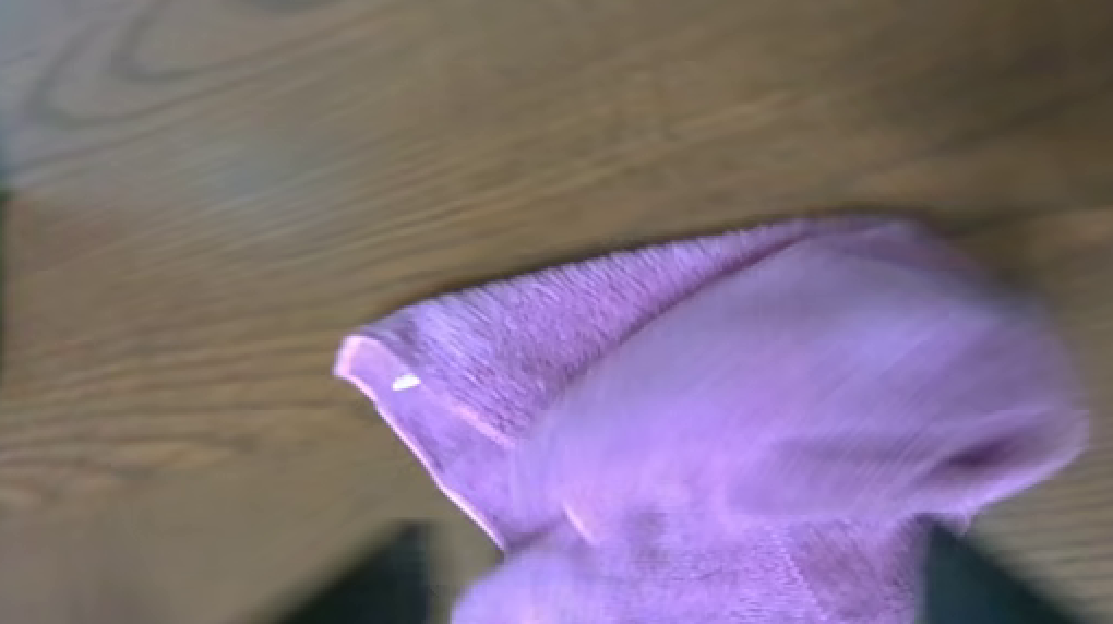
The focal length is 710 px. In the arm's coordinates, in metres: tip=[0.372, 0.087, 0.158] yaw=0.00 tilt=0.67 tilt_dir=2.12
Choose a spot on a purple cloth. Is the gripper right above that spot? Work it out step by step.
Purple cloth: pixel (701, 411)
Spot straight below the gripper: (841, 473)
Offset right in the image ≈ -0.048 m
Offset up in the image ≈ 0.020 m
Image right, in the arm's axes = (cos(yaw), sin(yaw)) = (cos(0.00), sin(0.00)) = (1.000, 0.000)
Image up, in the arm's axes = (-sin(yaw), cos(yaw)) = (0.000, 1.000)
Move = offset right · image right + offset up · image up = -0.048 · (1.000, 0.000) + 0.020 · (0.000, 1.000) = (-0.048, 0.020) m
New position = tip + move = (0.372, 0.087) + (-0.048, 0.020) = (0.324, 0.107) m
Length of the move = √((-0.048)² + 0.020²) = 0.052 m
Lined up (within 0.02 m)? 0.052 ≥ 0.02, so no
